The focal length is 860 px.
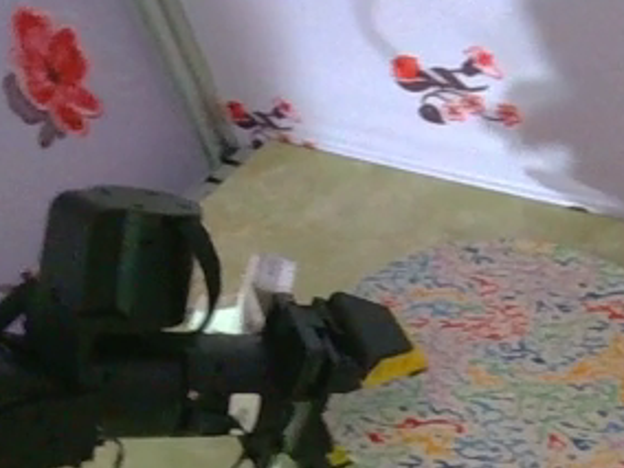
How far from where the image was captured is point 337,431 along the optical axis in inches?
19.99

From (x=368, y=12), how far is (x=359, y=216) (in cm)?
16.7

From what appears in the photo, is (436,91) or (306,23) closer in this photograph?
(436,91)

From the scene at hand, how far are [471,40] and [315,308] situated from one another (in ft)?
0.87

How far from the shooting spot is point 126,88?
2.771 ft

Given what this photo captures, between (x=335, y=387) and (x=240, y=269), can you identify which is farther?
(x=240, y=269)

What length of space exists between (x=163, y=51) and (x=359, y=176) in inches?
8.95

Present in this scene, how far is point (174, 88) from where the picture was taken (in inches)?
34.57

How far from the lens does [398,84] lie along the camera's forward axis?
2.345ft

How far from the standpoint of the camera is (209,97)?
0.89 meters

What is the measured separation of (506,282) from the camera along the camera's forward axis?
0.60m

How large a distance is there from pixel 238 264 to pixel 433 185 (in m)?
0.18

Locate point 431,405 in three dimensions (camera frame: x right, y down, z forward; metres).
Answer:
(0.074, 0.106, 0.521)

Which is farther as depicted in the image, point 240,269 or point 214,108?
point 214,108

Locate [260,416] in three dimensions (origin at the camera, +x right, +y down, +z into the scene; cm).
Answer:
(-2.7, 9.8, 45.7)

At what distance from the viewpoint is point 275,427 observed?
465 millimetres

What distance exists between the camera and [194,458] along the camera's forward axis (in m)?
0.59

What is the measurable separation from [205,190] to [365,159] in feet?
0.58

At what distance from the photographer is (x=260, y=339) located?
0.47 metres

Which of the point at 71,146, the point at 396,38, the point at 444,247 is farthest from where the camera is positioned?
the point at 71,146

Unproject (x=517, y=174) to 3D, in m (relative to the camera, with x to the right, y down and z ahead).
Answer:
(0.167, -0.048, 0.689)

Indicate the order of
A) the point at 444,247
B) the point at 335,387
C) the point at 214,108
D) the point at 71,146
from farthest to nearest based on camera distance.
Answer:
1. the point at 214,108
2. the point at 71,146
3. the point at 444,247
4. the point at 335,387

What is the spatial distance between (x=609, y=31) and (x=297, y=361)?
304 millimetres
